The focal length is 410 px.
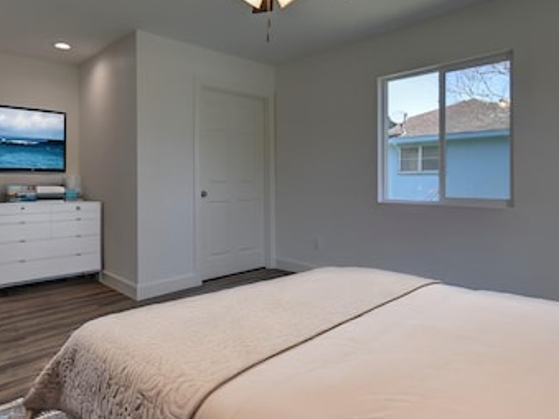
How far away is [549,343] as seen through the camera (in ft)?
4.29

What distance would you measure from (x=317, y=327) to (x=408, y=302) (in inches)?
20.4

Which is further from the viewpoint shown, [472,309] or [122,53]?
[122,53]

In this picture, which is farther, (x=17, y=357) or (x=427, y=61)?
(x=427, y=61)

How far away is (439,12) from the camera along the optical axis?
3214mm

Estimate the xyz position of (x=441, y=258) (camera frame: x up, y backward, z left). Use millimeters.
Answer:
(-402, -3448, -1391)

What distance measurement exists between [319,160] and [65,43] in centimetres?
283

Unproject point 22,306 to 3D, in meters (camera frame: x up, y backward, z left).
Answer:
(-0.82, -3.66, 2.22)

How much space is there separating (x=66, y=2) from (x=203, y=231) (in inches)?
95.6

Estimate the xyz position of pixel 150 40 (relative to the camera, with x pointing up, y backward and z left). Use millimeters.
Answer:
(1592, -3739, 1189)

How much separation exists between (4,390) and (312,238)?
9.88 ft

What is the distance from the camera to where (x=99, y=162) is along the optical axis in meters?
4.44

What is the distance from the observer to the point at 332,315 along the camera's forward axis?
159 cm

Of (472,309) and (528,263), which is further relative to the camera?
(528,263)

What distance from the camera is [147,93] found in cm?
374

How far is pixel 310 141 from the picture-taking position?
449cm

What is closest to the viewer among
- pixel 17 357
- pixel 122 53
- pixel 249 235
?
pixel 17 357

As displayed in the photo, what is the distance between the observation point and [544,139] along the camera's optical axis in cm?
281

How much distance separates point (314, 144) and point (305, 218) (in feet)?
2.77

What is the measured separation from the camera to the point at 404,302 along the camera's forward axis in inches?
69.7

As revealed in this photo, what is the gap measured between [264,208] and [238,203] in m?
0.39

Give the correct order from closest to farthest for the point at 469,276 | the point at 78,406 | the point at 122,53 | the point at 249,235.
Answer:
the point at 78,406 → the point at 469,276 → the point at 122,53 → the point at 249,235

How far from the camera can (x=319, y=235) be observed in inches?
176
